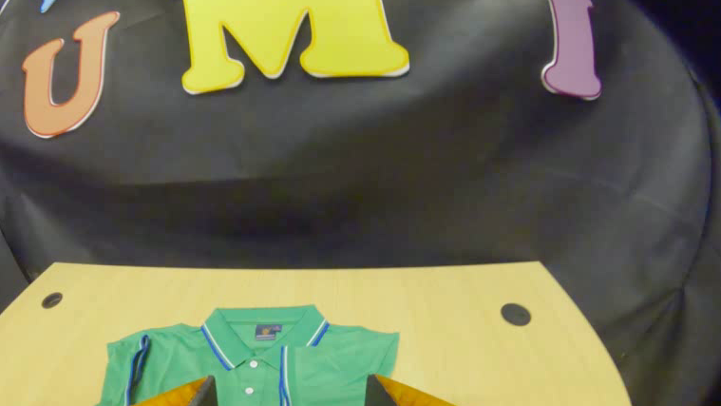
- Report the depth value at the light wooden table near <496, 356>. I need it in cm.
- 32.1 centimetres
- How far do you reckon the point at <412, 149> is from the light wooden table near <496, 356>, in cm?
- 34.4 centimetres
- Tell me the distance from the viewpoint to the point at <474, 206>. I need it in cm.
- 49.5 centimetres
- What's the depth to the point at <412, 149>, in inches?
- 17.7 inches
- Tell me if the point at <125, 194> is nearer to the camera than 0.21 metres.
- No
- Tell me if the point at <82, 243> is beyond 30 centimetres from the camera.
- Yes
